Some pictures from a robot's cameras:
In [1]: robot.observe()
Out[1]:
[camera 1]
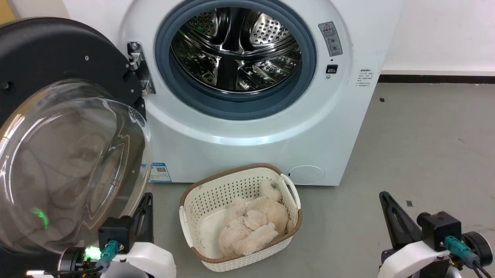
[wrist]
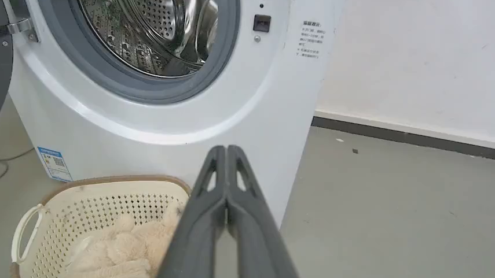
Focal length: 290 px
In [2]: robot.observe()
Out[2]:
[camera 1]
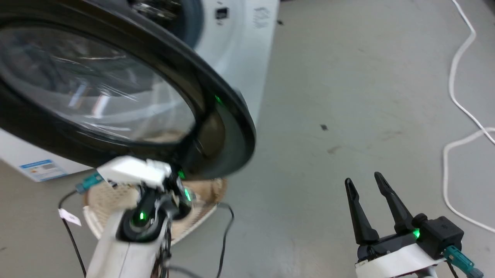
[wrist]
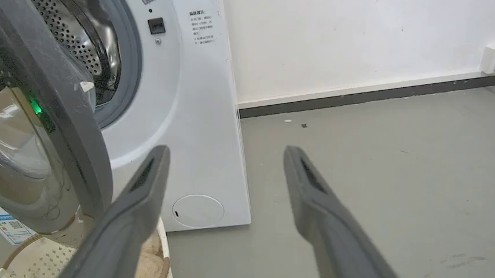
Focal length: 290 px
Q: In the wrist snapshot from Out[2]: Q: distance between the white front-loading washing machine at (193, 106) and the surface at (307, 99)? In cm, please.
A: 68.3 cm
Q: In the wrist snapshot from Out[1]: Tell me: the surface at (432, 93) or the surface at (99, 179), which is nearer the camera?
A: The surface at (99, 179)
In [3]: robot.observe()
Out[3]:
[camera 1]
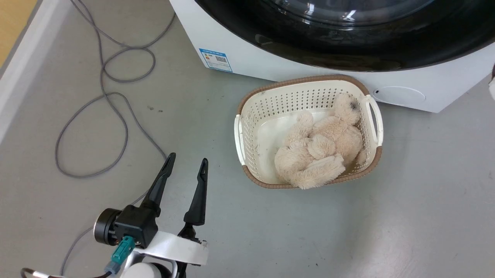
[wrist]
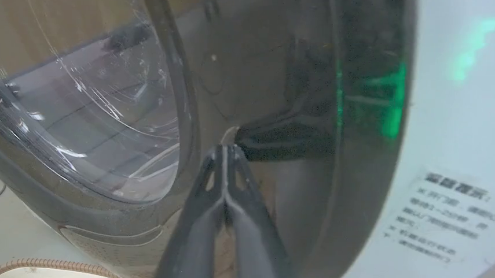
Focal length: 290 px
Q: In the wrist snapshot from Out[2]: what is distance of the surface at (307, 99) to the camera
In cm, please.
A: 108.1 cm
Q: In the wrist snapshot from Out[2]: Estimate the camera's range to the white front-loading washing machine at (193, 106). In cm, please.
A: 48.0 cm
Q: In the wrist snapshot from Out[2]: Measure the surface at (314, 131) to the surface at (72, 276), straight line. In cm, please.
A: 98.6 cm
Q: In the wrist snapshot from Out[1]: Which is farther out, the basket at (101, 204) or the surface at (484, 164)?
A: The surface at (484, 164)
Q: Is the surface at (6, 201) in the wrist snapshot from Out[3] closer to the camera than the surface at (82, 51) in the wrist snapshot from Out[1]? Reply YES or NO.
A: NO
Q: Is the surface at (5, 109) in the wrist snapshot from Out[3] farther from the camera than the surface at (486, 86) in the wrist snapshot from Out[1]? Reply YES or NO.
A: NO
